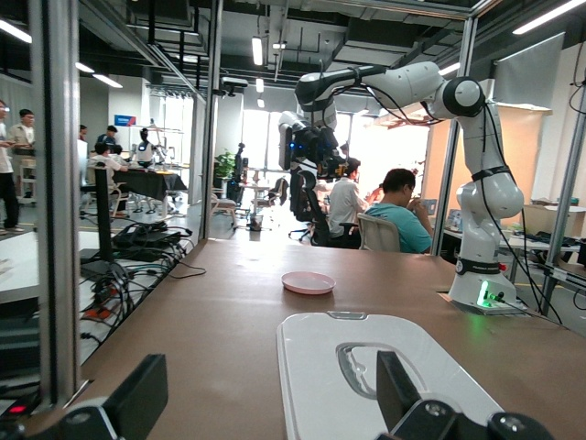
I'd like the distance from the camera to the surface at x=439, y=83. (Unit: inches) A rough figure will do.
38in, roughly.

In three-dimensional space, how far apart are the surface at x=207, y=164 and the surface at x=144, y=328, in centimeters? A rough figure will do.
Around 99cm.

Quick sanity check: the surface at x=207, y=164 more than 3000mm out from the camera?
no

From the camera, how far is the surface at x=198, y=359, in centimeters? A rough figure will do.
I'd estimate 69cm.

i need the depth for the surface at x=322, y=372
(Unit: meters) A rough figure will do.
I'd estimate 0.42m.

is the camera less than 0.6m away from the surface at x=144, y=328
no

